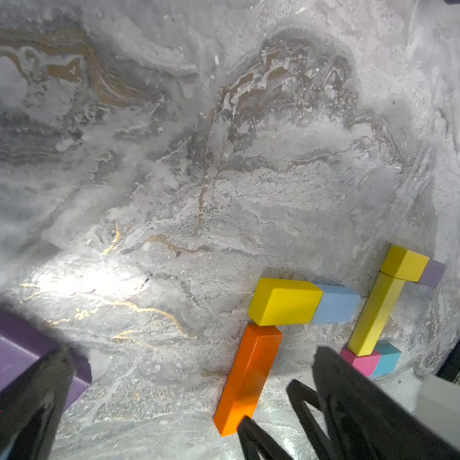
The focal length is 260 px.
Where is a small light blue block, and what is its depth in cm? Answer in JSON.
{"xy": [339, 301], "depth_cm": 22.5}
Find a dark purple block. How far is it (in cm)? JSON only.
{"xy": [434, 270], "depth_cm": 30.6}
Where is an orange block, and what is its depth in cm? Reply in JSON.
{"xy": [263, 337], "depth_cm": 19.4}
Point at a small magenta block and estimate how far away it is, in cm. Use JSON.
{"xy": [370, 361], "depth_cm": 29.6}
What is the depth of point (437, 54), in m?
0.214
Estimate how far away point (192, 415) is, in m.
0.206
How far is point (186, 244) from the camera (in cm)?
15.6
